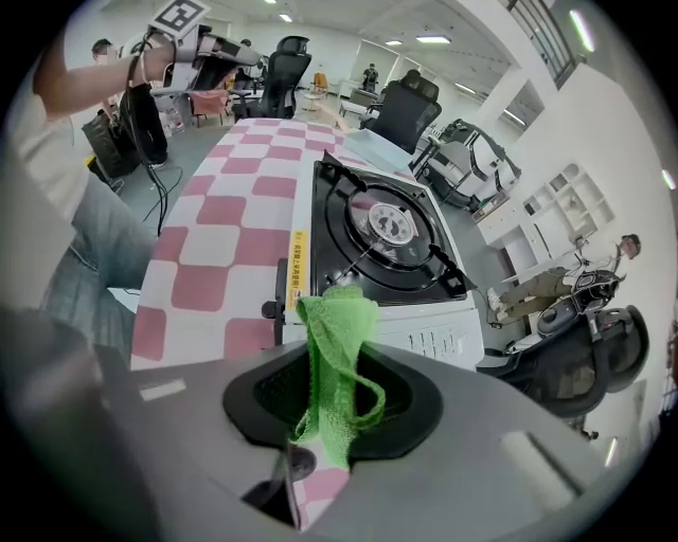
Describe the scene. A gripper holds a green cloth in front of a portable gas stove with a black top, on a checkered pink and white table. Around it is a bright white room with black office chairs, shelves and several people. Someone in jeans stands close by on the left, near another device with a square black and white marker.
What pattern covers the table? Pink and white checks.
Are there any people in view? Yes, several.
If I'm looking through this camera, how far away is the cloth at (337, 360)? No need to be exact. 7 cm
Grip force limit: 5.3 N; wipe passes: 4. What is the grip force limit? 5.3 N.
